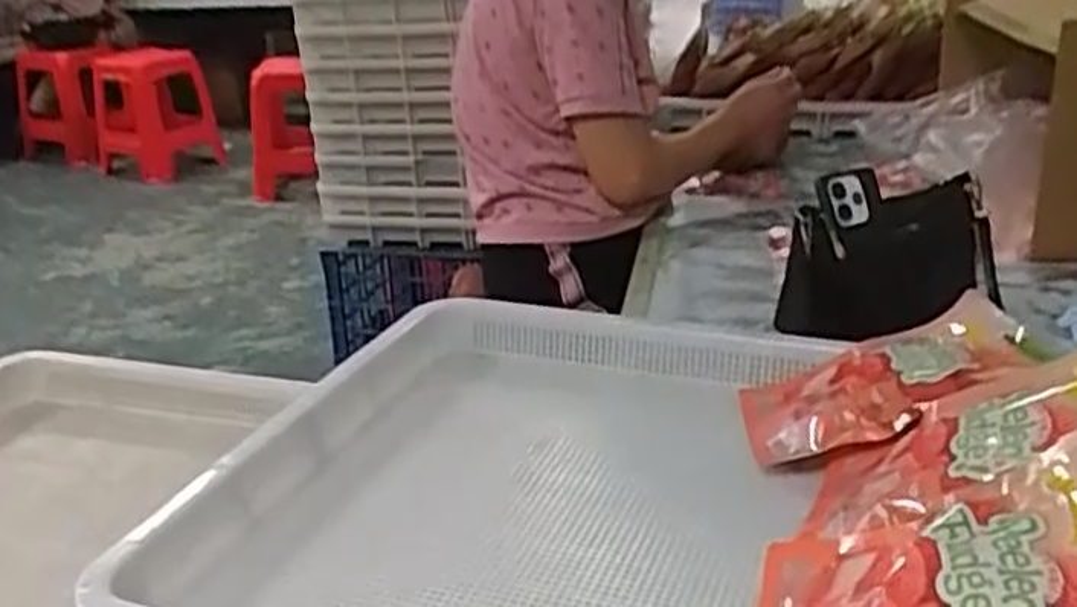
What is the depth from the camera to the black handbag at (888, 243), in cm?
103.5
